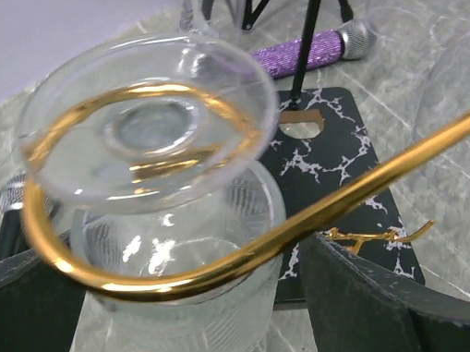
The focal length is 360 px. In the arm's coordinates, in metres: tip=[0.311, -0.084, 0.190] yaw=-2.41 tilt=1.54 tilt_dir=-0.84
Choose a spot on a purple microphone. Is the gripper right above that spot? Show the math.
Purple microphone: pixel (352, 42)
Spot straight below the gripper: (226, 349)
Offset right in the picture ≈ 0.176 m
Offset up in the picture ≈ 0.368 m
Picture right, in the arm's axes = (cos(yaw), sin(yaw)) = (cos(-2.41), sin(-2.41)) = (-0.744, -0.668)
Picture up, in the arm's axes = (-sin(yaw), cos(yaw)) = (0.668, -0.744)
Move = offset right * picture right + offset up * picture up = 0.176 * (-0.744, -0.668) + 0.368 * (0.668, -0.744) = (0.115, -0.391) m
New position = tip + move = (0.311, -0.084) + (0.115, -0.391) = (0.426, -0.475) m
Length of the move = sqrt(0.115^2 + (-0.391)^2) = 0.408 m
Lined up (within 0.02 m)? 0.408 >= 0.02, so no
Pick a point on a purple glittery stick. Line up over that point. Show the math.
Purple glittery stick: pixel (278, 60)
Spot straight below the gripper: (226, 349)
Offset right in the picture ≈ 0.077 m
Offset up in the picture ≈ 0.343 m
Picture right, in the arm's axes = (cos(yaw), sin(yaw)) = (cos(-2.41), sin(-2.41)) = (-0.744, -0.668)
Picture up, in the arm's axes = (-sin(yaw), cos(yaw)) = (0.668, -0.744)
Move = offset right * picture right + offset up * picture up = 0.077 * (-0.744, -0.668) + 0.343 * (0.668, -0.744) = (0.172, -0.307) m
New position = tip + move = (0.311, -0.084) + (0.172, -0.307) = (0.483, -0.391) m
Length of the move = sqrt(0.172^2 + (-0.307)^2) = 0.352 m
Lined up to begin with (within 0.02 m)? 0.352 >= 0.02, so no
